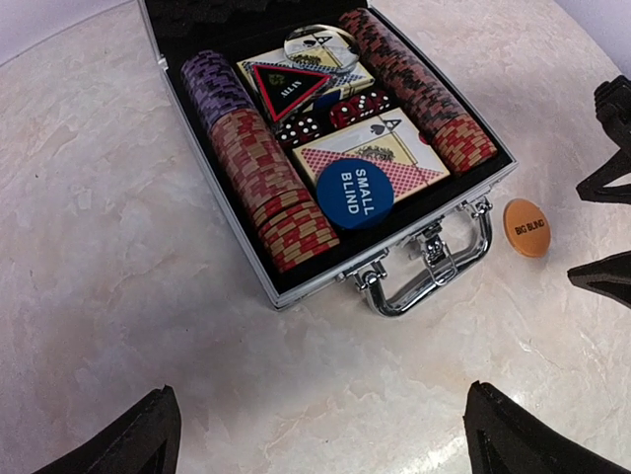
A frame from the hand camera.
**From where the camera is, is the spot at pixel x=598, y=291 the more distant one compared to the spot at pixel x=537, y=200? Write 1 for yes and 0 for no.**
0

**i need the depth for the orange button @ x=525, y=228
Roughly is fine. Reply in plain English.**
Approximately 25 centimetres.

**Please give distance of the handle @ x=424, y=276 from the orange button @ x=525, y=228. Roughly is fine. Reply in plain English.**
Estimated: 10 centimetres.

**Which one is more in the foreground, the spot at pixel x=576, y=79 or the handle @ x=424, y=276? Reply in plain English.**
Going with the handle @ x=424, y=276.

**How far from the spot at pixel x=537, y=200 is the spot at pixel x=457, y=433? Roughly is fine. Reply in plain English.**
The distance is about 20 centimetres.

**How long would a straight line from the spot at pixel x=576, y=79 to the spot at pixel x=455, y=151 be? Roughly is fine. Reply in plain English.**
Straight line: 31 centimetres.

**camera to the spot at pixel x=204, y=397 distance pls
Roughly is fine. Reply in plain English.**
It's about 19 centimetres away.

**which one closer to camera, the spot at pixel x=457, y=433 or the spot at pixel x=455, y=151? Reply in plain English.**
The nearer one is the spot at pixel x=457, y=433.

